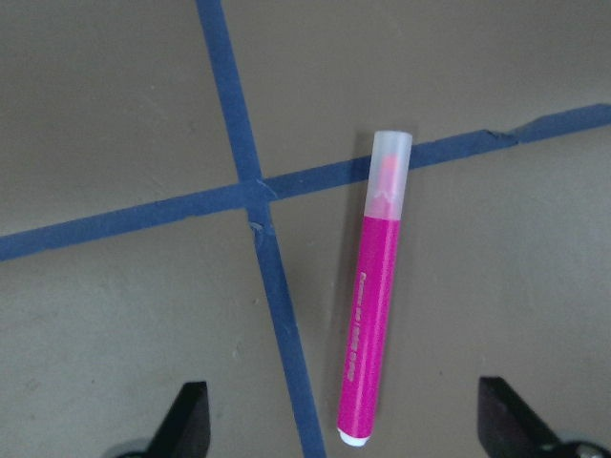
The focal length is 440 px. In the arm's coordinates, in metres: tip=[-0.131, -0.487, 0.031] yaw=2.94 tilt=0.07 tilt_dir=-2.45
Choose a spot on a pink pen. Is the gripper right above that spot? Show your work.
Pink pen: pixel (391, 145)
Spot straight below the gripper: (331, 356)
Gap right in the picture ≈ 0.024 m
Gap up in the picture ≈ 0.092 m
Picture right, in the arm's axes = (cos(yaw), sin(yaw)) = (cos(2.94), sin(2.94)) = (-0.980, 0.200)
Picture up, in the arm's axes = (-sin(yaw), cos(yaw)) = (-0.200, -0.980)
Move = gap right · picture right + gap up · picture up = 0.024 · (-0.980, 0.200) + 0.092 · (-0.200, -0.980) = (-0.042, -0.085) m
Goal = tip + move = (-0.131, -0.487) + (-0.042, -0.085) = (-0.173, -0.572) m
Distance to move = √((-0.042)² + (-0.085)²) = 0.095 m
Lined up (within 0.02 m)? 0.095 ≥ 0.02, so no
